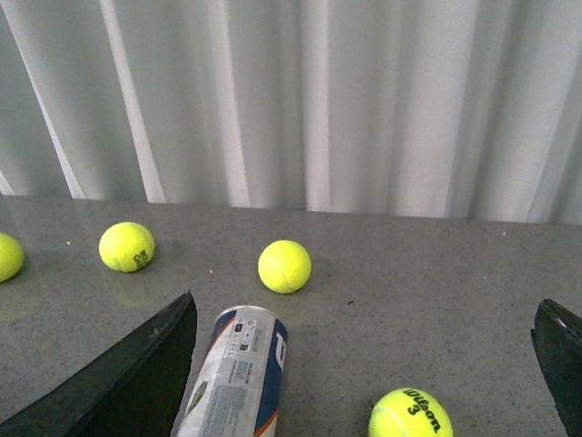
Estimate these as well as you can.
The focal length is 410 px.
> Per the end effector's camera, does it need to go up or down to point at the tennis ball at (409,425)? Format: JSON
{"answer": "down"}
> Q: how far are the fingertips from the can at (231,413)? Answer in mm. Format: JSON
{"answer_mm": 255}
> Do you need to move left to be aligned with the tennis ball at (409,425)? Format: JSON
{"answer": false}
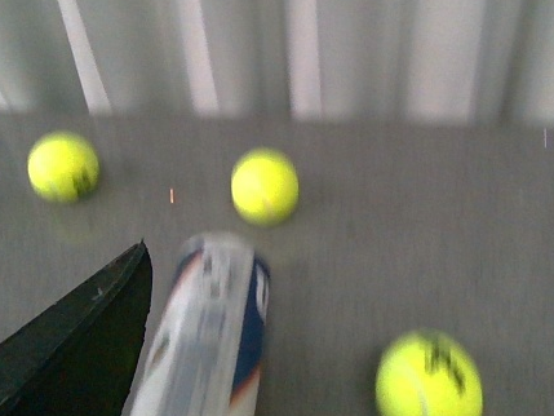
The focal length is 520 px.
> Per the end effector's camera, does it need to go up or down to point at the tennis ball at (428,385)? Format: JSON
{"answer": "down"}
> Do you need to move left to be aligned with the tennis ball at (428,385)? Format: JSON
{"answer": false}
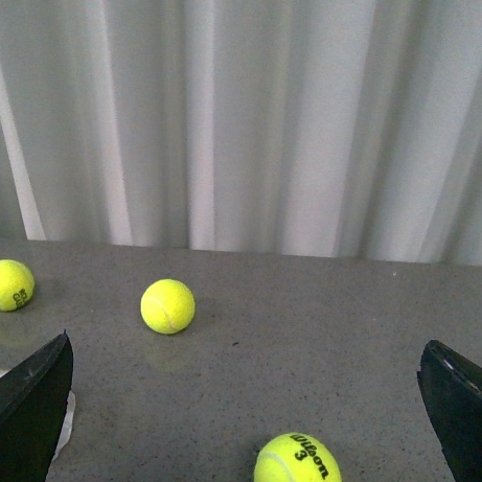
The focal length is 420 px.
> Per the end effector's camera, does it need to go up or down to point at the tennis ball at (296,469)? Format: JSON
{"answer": "down"}
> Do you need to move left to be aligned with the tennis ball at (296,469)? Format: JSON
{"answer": false}
